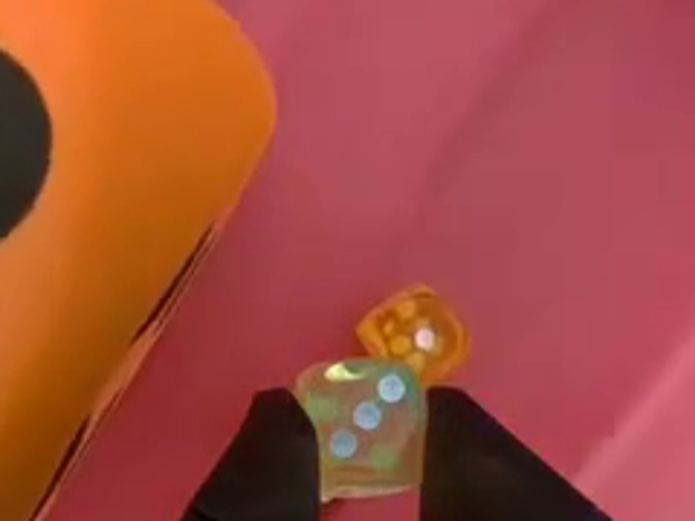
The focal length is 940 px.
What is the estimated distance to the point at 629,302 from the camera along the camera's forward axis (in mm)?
168

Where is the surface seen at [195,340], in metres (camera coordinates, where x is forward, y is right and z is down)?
(0.158, -0.026, 0.014)

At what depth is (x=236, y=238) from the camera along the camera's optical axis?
15.9cm

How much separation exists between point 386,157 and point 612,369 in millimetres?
54

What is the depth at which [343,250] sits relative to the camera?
0.531 ft

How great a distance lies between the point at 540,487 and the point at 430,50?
9.9 cm

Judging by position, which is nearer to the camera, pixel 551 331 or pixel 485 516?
pixel 485 516

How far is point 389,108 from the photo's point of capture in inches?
6.43

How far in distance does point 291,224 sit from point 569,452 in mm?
62

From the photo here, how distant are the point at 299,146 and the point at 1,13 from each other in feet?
0.285

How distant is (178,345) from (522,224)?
0.063 meters

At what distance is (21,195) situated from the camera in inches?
3.04

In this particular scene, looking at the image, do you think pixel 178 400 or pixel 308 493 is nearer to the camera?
pixel 308 493

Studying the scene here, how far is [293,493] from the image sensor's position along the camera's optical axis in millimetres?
78

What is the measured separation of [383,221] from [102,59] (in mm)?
89

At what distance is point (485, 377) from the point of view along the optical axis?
0.539ft

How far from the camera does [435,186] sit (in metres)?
0.164

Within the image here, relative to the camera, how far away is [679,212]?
17.0 centimetres

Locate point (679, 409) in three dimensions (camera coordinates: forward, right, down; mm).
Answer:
(168, 56, 26)

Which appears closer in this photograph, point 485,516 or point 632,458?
point 485,516

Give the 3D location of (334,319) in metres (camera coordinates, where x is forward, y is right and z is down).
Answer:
(0.161, -0.003, 0.010)
